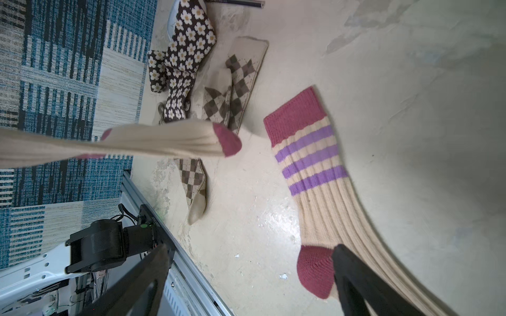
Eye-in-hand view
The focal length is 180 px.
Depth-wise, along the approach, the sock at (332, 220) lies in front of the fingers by 3 inches.
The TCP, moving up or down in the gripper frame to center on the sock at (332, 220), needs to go 2 inches down.
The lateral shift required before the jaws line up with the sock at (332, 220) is 3 inches right.
